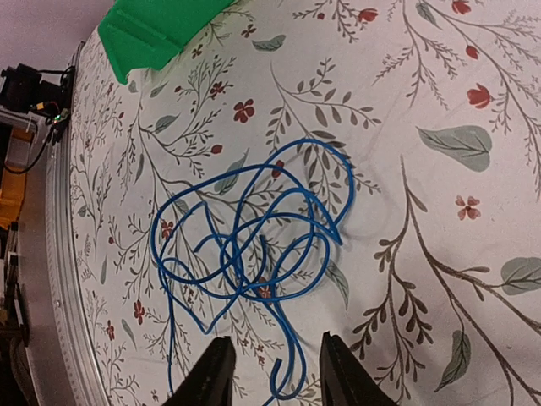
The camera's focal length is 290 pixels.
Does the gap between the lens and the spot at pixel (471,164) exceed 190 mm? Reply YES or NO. NO.
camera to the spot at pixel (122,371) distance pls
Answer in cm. Around 20 cm.
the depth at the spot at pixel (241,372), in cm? Around 14 cm.
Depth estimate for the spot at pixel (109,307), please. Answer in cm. Around 23 cm.
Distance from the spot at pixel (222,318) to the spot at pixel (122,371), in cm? Around 15 cm.
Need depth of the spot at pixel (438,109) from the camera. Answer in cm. Around 11 cm.
